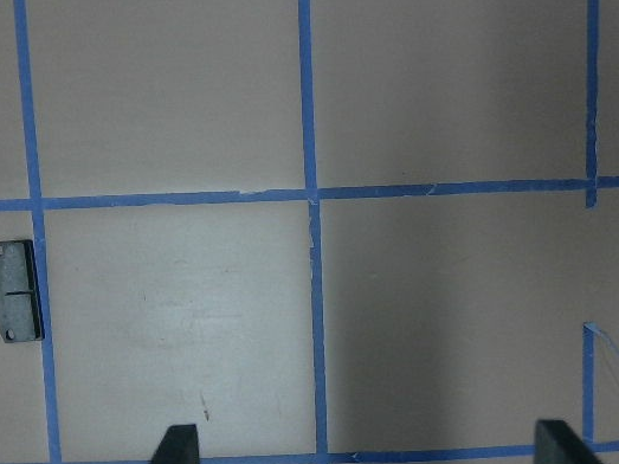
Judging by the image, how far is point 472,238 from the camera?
481 mm

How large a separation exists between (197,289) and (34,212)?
156 millimetres

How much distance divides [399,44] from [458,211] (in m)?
0.152

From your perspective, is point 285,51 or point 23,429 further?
point 23,429

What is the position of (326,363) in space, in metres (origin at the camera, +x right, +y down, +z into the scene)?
(0.015, 0.119, 0.492)

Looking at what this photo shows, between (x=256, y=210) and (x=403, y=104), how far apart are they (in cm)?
15.6

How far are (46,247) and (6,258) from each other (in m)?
0.033

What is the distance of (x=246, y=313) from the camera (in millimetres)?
489

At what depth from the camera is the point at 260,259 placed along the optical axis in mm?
485

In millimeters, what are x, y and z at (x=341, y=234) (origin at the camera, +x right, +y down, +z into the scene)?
(28, 3, 482)

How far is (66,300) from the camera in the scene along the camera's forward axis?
490mm

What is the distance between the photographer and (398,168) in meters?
0.477

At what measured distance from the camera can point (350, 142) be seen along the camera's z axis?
47.6 centimetres

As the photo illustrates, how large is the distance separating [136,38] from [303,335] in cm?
29.4

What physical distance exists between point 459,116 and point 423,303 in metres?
0.167

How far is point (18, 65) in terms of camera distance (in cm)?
47.4

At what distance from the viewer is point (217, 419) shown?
497 mm

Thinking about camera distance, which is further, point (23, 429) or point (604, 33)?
point (23, 429)

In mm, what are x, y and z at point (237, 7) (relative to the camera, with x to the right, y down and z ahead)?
(-61, -190, 468)

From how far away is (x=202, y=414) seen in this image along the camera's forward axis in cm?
49.7
